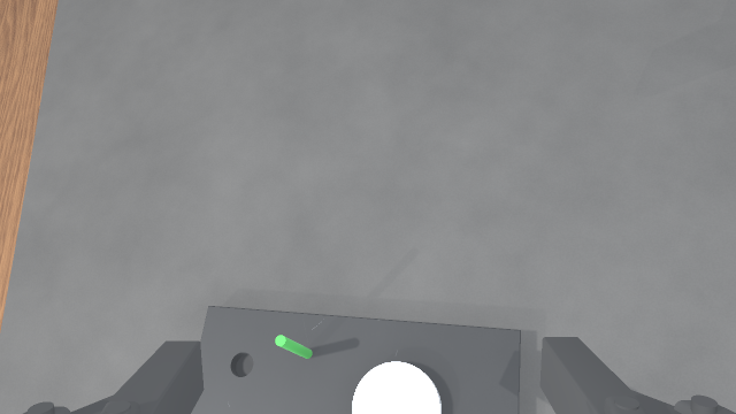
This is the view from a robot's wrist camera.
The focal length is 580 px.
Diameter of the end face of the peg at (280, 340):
0.5 centimetres
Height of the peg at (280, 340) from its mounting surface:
3.6 centimetres
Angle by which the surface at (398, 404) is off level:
0°
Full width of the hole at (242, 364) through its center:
1.2 centimetres
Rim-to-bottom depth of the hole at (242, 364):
0.6 centimetres
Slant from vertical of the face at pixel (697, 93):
90°
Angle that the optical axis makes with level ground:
64°
